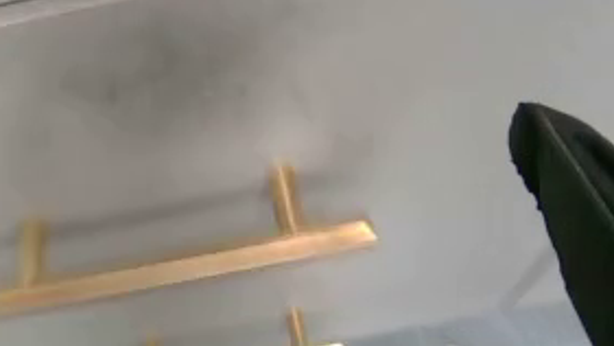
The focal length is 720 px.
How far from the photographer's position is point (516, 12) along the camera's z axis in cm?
20.8

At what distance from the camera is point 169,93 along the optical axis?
7.95 inches

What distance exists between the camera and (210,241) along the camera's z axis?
0.301m

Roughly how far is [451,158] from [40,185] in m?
0.155

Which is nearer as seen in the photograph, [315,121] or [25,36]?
[25,36]

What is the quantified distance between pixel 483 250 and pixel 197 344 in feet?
0.615

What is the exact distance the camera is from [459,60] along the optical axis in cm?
22.2

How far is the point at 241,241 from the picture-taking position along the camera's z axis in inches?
12.04

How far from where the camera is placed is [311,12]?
0.614 ft

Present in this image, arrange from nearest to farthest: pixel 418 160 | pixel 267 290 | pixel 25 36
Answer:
1. pixel 25 36
2. pixel 418 160
3. pixel 267 290

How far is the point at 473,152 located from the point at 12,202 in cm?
17.4

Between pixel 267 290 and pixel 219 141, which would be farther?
pixel 267 290

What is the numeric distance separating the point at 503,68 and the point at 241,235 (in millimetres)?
129

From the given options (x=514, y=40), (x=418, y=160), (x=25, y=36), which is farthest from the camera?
(x=418, y=160)

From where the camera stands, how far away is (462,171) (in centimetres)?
29.8

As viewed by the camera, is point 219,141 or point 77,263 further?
point 77,263

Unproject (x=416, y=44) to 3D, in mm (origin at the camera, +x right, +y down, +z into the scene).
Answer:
(30, -37, 208)

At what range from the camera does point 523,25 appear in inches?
8.41

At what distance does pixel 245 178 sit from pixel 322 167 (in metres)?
0.029

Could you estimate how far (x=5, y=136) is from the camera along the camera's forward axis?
19.8 cm

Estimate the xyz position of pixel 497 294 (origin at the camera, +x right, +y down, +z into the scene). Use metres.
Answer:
(0.122, 0.080, 0.497)

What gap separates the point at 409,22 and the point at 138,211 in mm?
123

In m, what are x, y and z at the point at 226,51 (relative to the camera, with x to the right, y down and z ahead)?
(-0.023, -0.033, 0.192)
